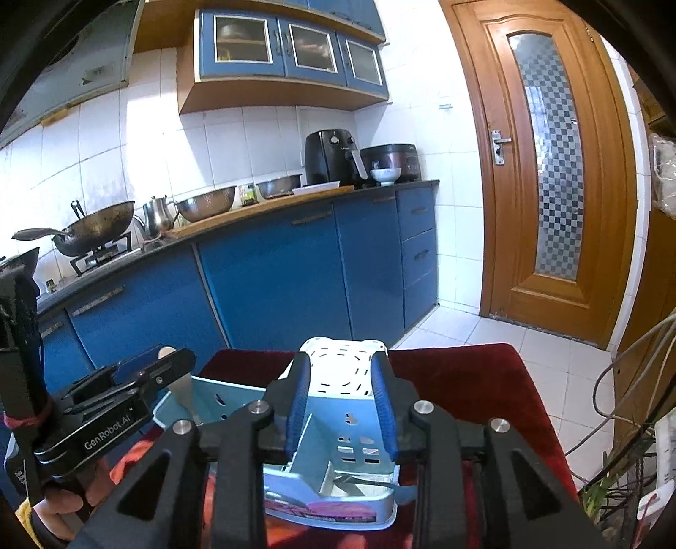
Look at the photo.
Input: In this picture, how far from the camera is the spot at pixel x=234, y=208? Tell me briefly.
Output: It's 90.0 centimeters away.
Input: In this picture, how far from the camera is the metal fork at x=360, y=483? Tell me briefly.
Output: It's 20.8 centimeters away.
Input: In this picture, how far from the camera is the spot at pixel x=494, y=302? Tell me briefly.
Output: It's 130.4 centimeters away.
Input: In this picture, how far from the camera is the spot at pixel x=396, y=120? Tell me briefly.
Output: It's 125.8 centimeters away.
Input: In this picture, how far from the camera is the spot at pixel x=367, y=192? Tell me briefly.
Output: It's 90.5 centimeters away.
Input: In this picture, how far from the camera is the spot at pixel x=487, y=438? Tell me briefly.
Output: It's 6.3 centimeters away.
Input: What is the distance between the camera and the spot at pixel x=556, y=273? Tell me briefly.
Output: About 97.7 centimeters.
